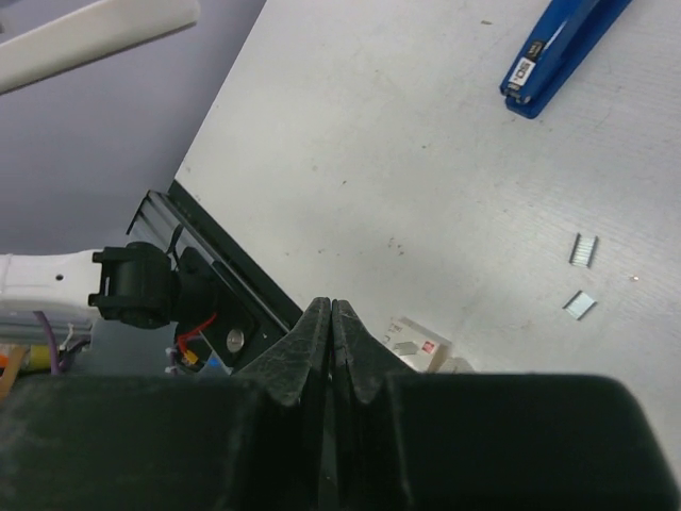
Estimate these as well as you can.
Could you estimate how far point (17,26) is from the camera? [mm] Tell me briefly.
532 millimeters, roughly.
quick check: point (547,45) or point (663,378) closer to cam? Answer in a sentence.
Point (663,378) is closer.
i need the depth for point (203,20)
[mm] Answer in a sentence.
That's 662 millimeters.
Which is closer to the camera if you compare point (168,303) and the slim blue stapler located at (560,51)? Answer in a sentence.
It looks like the slim blue stapler located at (560,51) is nearer.
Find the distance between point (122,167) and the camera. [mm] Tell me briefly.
Estimated at 694 millimeters.
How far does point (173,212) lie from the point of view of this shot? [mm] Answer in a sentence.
It's 677 millimeters away.
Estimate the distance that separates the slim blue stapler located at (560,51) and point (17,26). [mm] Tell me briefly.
Approximately 635 millimeters.
